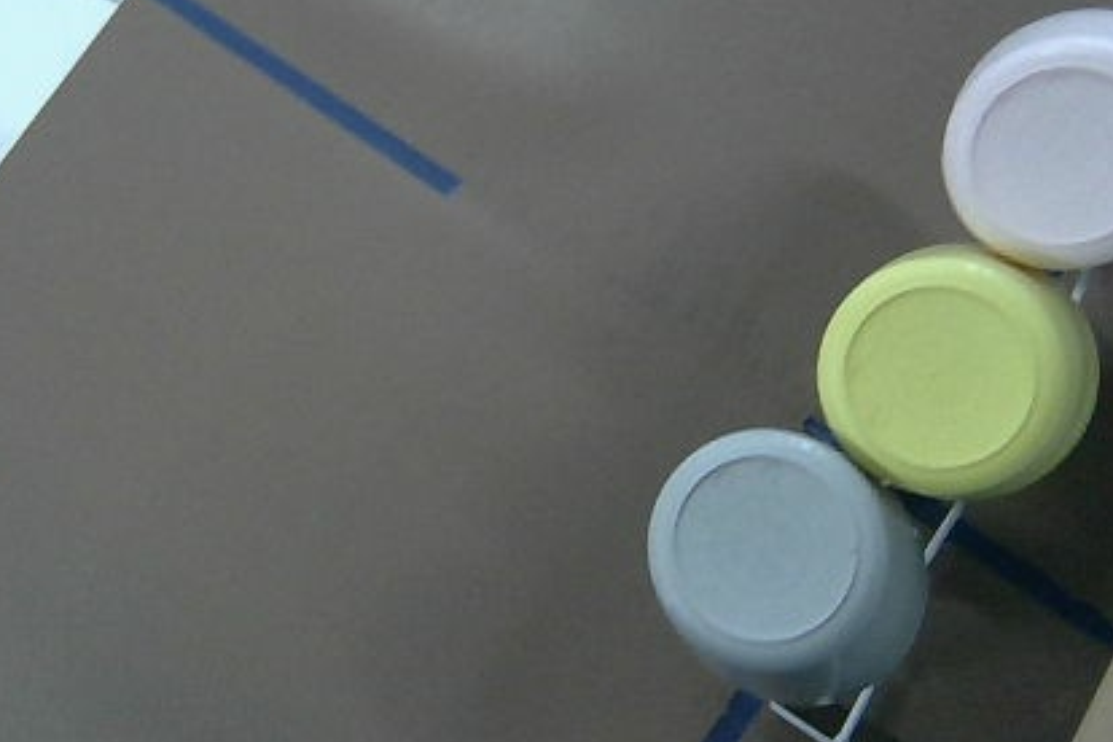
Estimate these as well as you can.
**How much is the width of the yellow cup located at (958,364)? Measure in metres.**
It's about 0.065 metres across.

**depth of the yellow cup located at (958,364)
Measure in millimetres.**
Close to 307 millimetres.

